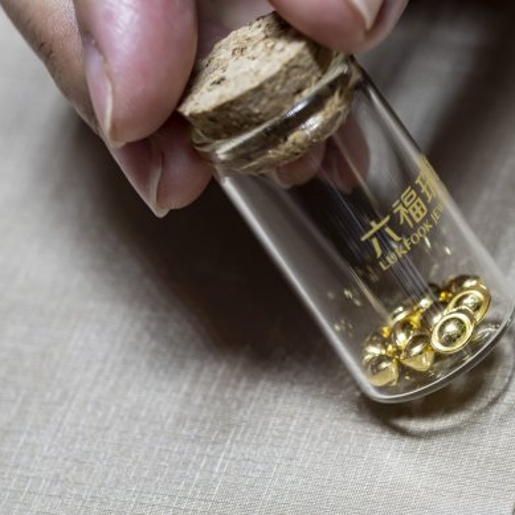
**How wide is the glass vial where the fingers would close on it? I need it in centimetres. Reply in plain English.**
The glass vial measures 2.1 centimeters across.

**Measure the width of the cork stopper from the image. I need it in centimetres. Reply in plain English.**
The true width of the cork stopper is 1.8 centimeters.

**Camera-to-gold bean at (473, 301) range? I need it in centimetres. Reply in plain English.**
From the viewpoint of this photo, the gold bean at (473, 301) is 22.7 centimeters away.

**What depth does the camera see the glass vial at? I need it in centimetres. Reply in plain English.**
The glass vial appears at a camera distance of 22.2 centimeters.

